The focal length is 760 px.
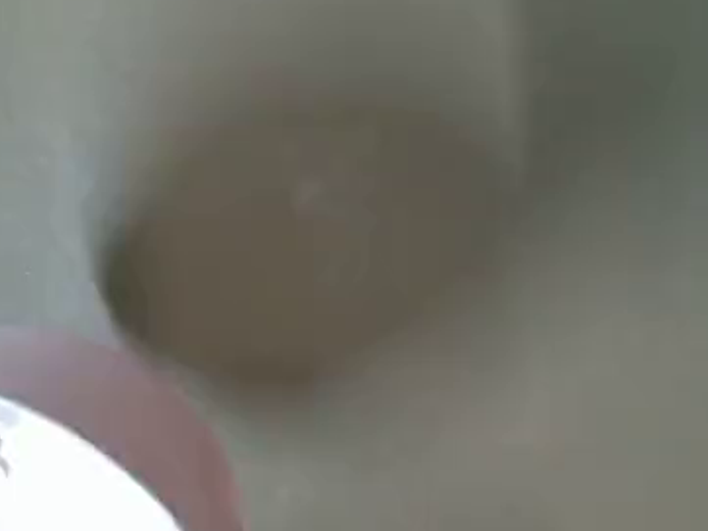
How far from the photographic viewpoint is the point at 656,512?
228 mm

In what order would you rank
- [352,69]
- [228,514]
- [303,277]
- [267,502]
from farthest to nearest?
[267,502] > [303,277] > [352,69] > [228,514]

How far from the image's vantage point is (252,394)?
23.5 cm

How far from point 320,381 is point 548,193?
0.278 feet

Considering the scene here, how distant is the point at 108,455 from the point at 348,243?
0.10 meters

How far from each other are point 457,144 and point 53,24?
11.0 cm

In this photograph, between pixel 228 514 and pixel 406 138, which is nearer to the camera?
pixel 228 514

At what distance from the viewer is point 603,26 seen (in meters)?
0.18

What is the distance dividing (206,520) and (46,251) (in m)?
0.12

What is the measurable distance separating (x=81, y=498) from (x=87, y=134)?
10.0 cm

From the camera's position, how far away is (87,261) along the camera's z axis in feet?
0.74

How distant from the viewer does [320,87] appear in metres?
0.20

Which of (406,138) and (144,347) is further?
(144,347)

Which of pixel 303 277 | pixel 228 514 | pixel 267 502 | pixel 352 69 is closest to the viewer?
pixel 228 514

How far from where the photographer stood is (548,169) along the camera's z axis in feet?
0.64

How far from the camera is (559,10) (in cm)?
18.2

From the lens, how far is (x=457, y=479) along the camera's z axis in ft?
0.77

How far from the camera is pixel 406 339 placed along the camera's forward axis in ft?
0.72

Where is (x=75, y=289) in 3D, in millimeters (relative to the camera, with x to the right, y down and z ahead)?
(-87, 7, 230)

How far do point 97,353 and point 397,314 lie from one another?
0.301ft

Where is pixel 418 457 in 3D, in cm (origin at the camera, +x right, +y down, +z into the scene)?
(2.0, 6.0, 23.4)

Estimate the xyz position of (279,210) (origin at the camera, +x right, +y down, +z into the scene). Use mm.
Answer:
(-21, -15, 210)
